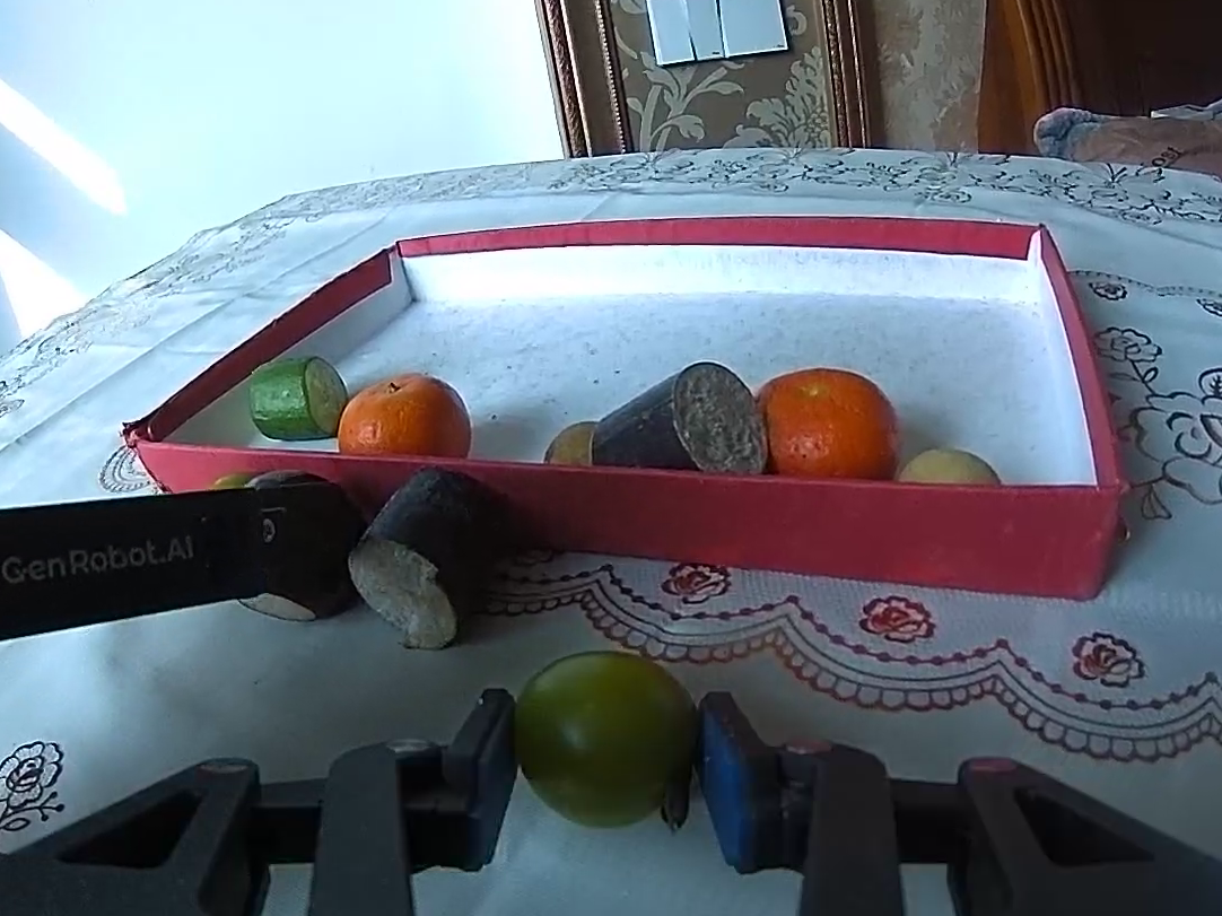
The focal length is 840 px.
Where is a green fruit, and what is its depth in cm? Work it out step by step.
Location: (608, 724)
Opposite edges: (605, 652), (605, 826)
Size in the image = 826 − 652 = 174 px
Physical size ≈ 2.9 cm
Depth = focal length × physical size / size in the image = 840 × 2.9 / 174 = 14.0 cm
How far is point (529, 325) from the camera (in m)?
0.377
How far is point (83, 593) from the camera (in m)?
0.109
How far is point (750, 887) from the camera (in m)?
0.142
